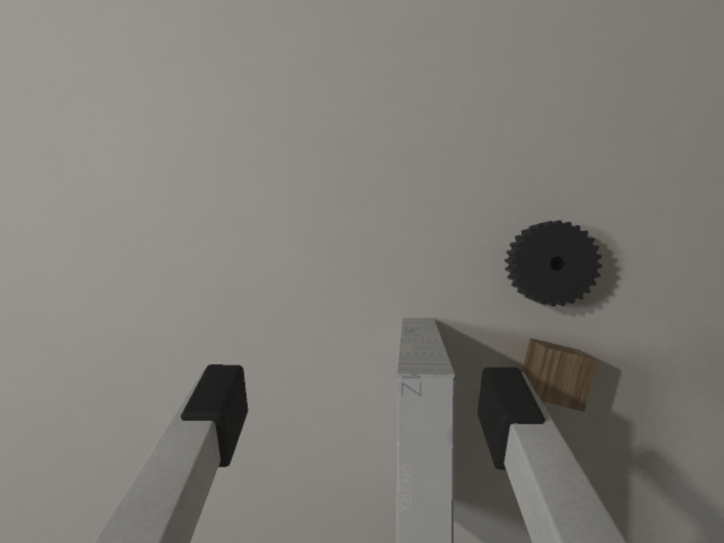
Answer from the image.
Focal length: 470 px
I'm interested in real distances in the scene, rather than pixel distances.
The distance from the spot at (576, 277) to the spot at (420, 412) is 151 mm.
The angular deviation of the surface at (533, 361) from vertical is 0 deg.
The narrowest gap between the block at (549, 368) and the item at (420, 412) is 52 mm.
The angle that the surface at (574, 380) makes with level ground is 0 deg.
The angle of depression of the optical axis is 84 deg.
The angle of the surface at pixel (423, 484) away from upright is 90 deg.
